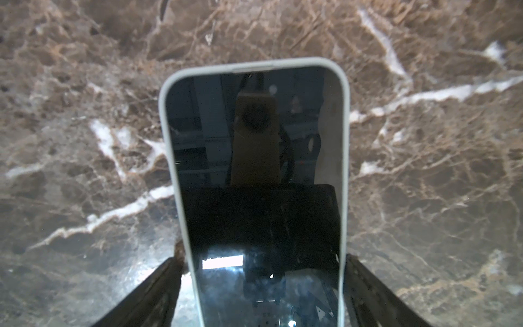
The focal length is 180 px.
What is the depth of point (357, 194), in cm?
9.3
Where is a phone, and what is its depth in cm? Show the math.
Location: (255, 169)
Edge pixels: (174, 195), (347, 191)
Size in the image = sqrt((347 - 174)^2 + (195 - 191)^2) = 173 px
Actual size: about 8.1 cm
Depth = focal length * actual size / size in the image = 180 * 8.1 / 173 = 8.4 cm
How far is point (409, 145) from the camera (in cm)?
8.9
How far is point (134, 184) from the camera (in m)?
0.087
